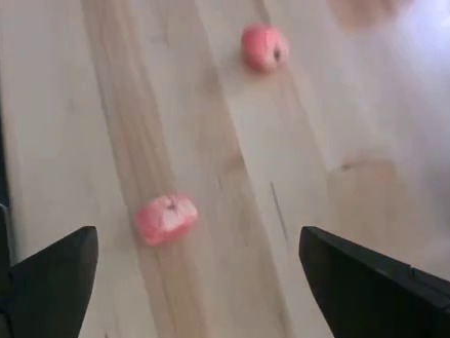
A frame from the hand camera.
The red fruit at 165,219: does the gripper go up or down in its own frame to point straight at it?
down

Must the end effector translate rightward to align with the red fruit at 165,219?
no

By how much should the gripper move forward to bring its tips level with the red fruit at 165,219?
~0.061 m

